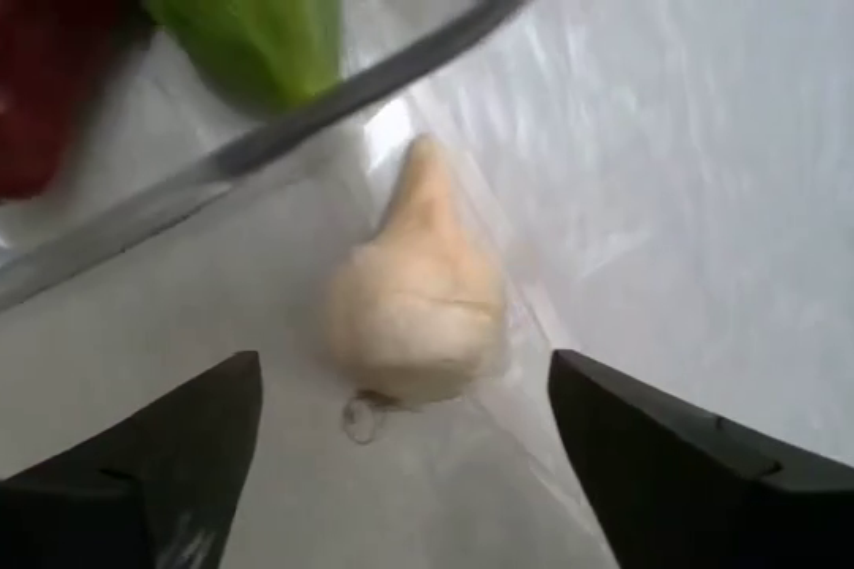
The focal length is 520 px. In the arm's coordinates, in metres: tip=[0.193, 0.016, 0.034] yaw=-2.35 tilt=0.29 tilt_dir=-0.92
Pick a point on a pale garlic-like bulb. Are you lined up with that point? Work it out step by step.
Pale garlic-like bulb: at (418, 301)
Where the gripper would land: (385, 339)
Offset right in the picture ≈ 0.008 m
Offset up in the picture ≈ 0.013 m
Picture right, in the arm's axes = (cos(yaw), sin(yaw)) = (cos(-2.35), sin(-2.35)) = (-0.703, -0.711)
Picture up, in the arm's axes = (-sin(yaw), cos(yaw)) = (0.711, -0.703)
Move = offset right × picture right + offset up × picture up = 0.008 × (-0.703, -0.711) + 0.013 × (0.711, -0.703) = (0.004, -0.015) m
Goal = tip + move = (0.193, 0.016) + (0.004, -0.015) = (0.197, 0.001) m
Length of the move = √(0.004² + (-0.015)²) = 0.016 m
Lined up (within 0.02 m)? 0.016 < 0.02, so yes
